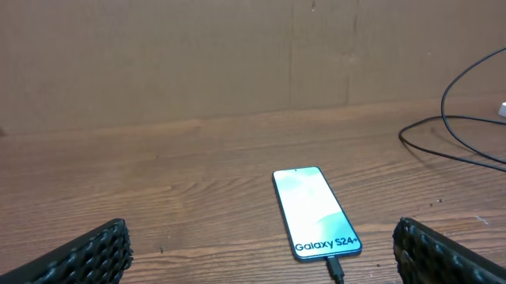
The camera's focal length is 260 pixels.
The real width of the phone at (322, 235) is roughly 7 cm.
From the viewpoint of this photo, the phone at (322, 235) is 29 cm away.
